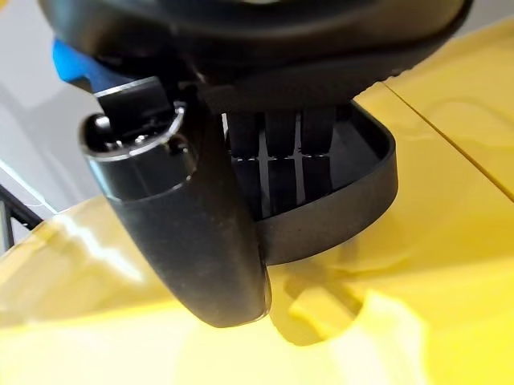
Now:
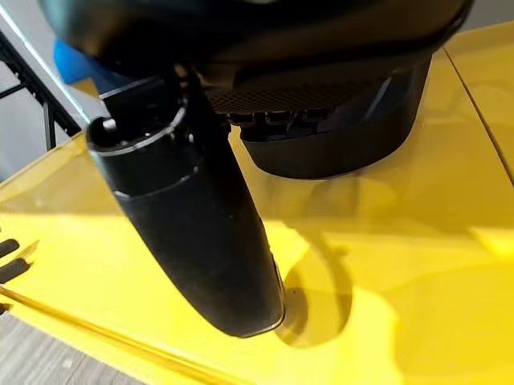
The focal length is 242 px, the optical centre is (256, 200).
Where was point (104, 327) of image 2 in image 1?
out of view
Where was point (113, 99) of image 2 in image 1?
on the gripper
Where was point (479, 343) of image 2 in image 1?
[505, 362]
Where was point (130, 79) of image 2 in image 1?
on the gripper
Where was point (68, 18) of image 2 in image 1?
on the gripper
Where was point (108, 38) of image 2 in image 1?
on the gripper
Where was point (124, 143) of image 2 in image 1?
on the gripper
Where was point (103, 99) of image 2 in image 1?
on the gripper
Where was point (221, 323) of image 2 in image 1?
on the gripper
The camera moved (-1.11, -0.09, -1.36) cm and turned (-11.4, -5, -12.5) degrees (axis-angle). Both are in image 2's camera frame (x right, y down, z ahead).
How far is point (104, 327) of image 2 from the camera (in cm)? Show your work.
Same point in image 1: out of view, so can't triangulate
Depth ≈ 17.7 cm
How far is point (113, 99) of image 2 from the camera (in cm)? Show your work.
Same point in image 1: it moves with the camera, so can't triangulate
Depth ≈ 5.7 cm
